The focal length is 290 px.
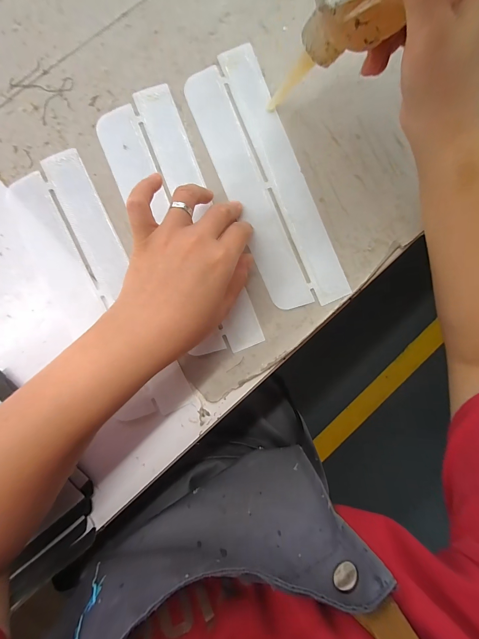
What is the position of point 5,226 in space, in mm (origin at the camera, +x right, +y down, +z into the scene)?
(-190, -76, 233)

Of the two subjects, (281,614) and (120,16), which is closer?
(281,614)

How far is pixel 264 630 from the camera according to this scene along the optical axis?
0.15m

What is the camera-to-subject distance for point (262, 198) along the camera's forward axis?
250 millimetres

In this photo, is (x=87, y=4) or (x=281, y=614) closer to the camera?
(x=281, y=614)

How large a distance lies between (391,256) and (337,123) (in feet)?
0.42

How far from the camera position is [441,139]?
193 mm

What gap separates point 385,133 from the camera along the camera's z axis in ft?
0.85

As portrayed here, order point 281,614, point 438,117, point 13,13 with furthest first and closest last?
point 13,13 → point 438,117 → point 281,614

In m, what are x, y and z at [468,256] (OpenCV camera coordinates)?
(0.178, -0.049, 0.222)

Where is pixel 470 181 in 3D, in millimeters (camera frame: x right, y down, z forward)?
(161, -96, 199)

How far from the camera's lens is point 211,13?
0.789ft

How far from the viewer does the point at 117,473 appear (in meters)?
0.25

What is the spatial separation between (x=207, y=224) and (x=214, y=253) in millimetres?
26

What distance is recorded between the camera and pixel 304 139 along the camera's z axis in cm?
25.0

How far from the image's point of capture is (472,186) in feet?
0.66

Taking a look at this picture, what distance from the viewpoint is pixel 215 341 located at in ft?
0.81

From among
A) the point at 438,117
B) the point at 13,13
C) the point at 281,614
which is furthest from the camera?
the point at 13,13

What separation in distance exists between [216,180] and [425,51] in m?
0.15

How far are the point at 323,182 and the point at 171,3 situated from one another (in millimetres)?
192

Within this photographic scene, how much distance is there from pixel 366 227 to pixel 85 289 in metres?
0.25

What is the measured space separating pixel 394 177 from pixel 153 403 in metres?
0.29

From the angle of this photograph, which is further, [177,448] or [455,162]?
[177,448]
